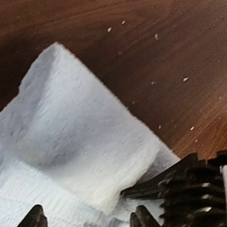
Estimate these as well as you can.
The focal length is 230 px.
approach-axis distance from the fingertips to the towel at <67, 138>	7 cm
